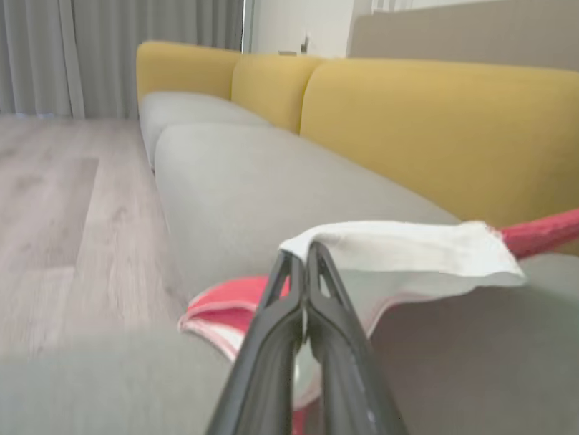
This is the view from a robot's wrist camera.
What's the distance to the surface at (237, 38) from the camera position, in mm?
That's 3313mm.

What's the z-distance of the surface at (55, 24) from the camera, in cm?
Close to 272.0cm.

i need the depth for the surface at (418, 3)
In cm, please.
166.9cm or so.

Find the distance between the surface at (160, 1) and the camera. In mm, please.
About 2972mm from the camera.

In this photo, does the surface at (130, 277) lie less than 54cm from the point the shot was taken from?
Nope.

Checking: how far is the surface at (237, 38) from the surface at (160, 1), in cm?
I get 70.8cm.

